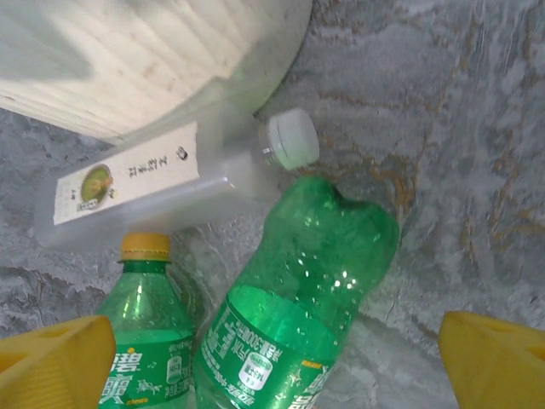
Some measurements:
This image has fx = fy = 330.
Prompt: Considering the tilted green bottle @ (298,290) and the bin @ (154,60), which is farther from the gripper's fingertip position?
Response: the bin

Prompt: Along the horizontal axis, is the yellow-capped neighbour @ (149,342) right of the end effector? True or false?
Response: false

Prompt: do the fingertips undershoot the yellow-capped neighbour @ (149,342) when the gripper goes 10 centimeters forward? True or false?
Response: false

